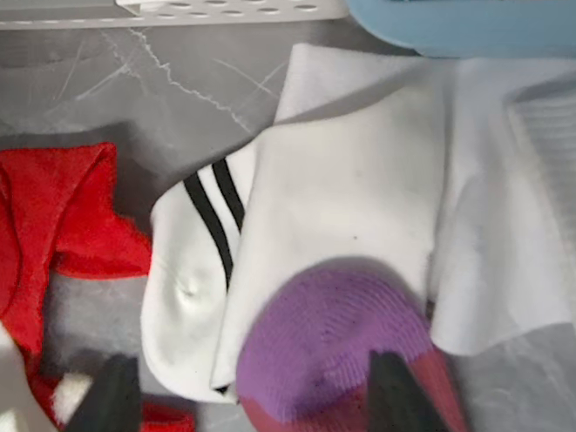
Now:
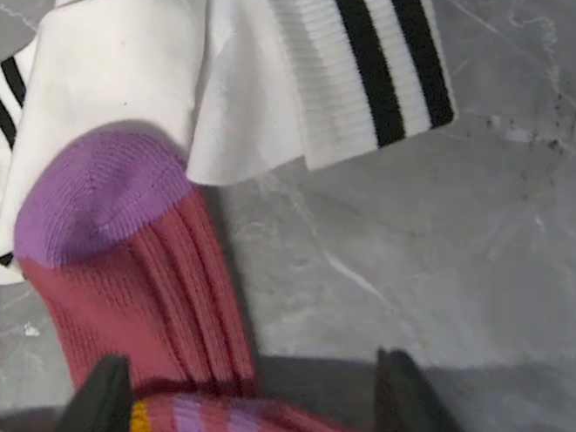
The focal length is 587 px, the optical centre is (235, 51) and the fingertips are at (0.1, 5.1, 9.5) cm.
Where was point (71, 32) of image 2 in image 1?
[298, 154]
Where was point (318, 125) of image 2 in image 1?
out of view
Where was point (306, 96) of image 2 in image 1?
out of view
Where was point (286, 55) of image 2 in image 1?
[554, 211]
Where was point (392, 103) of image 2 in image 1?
out of view
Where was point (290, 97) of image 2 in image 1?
[556, 259]
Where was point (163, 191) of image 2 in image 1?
[399, 345]
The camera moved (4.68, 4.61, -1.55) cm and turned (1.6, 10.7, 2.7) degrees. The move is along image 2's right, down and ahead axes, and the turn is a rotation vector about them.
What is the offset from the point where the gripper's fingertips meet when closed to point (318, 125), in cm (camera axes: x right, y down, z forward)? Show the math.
Match in image 1: out of view, so can't triangulate
Estimated depth ~ 19.8 cm
Right of the camera ~ 2.8 cm
Down from the camera ~ 2.3 cm
Offset = (right, down, depth) - fingertips = (2.8, 2.3, 19.8) - (0.1, 5.1, 9.5) = (2.7, -2.8, 10.3) cm
Between the fingers? no
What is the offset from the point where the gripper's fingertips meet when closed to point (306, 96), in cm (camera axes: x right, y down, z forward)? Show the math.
Match in image 1: out of view, so can't triangulate
Estimated depth ~ 20.0 cm
Right of the camera = (x - centre x) * depth / focal length = (306 - 235) * 20.0 / 587 = 2.4 cm
Down from the camera = (y - centre y) * depth / focal length = (96 - 51) * 20.0 / 587 = 1.5 cm
Offset = (right, down, depth) - fingertips = (2.4, 1.5, 20.0) - (0.1, 5.1, 9.5) = (2.3, -3.6, 10.5) cm
Between the fingers? no
